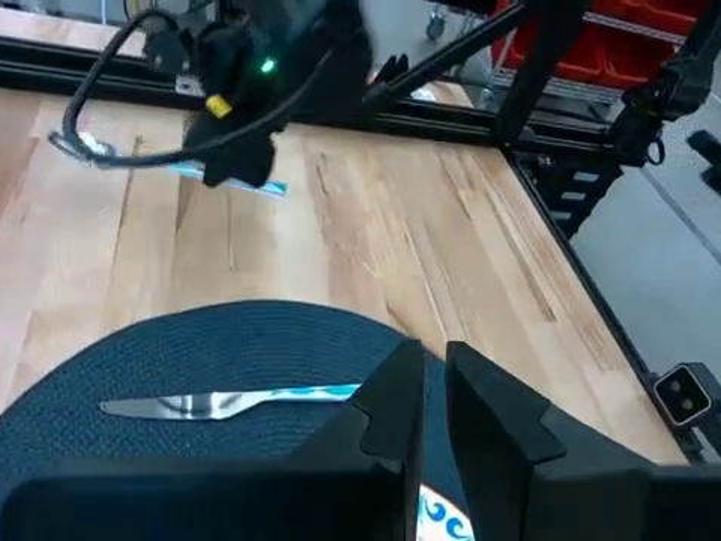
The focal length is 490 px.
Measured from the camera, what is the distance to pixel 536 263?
0.555m

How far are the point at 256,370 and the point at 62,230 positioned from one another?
213 millimetres

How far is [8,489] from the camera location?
288mm

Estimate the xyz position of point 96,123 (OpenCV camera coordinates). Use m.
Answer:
(-0.280, -0.156, 0.535)

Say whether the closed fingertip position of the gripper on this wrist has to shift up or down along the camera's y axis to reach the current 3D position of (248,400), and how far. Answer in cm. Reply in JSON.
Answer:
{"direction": "down", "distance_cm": 7.4}

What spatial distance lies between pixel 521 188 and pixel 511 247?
13.8 cm

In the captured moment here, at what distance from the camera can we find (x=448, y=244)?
0.540 meters

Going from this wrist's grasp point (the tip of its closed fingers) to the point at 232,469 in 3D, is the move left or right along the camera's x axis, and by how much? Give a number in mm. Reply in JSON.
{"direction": "left", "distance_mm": 26}

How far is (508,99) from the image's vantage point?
2.216 feet

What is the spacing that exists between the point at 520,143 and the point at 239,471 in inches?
29.43

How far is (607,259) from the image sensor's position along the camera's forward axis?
6.756ft

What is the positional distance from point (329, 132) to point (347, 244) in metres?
0.204

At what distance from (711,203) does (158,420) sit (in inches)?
119.27

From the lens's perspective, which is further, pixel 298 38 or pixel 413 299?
pixel 413 299

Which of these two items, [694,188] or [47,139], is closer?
[47,139]

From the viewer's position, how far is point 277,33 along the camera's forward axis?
0.318 m

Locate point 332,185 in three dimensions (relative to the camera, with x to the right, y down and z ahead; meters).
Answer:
(-0.031, -0.097, 0.561)

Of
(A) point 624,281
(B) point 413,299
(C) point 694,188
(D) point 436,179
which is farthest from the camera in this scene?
(C) point 694,188

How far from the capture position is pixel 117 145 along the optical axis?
520 mm

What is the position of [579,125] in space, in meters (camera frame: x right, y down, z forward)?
(0.359, -0.238, 0.776)

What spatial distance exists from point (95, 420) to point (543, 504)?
0.339m

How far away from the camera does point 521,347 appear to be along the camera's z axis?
458 mm

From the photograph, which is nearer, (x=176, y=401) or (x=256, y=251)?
(x=176, y=401)

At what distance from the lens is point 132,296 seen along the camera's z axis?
0.398m

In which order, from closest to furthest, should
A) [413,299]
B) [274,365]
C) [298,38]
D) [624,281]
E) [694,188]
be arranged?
[298,38] → [274,365] → [413,299] → [624,281] → [694,188]

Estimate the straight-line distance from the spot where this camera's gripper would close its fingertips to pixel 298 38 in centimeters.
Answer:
25.2

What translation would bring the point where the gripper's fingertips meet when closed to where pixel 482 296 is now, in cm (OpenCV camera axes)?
(11.0, 0.7, 38.6)
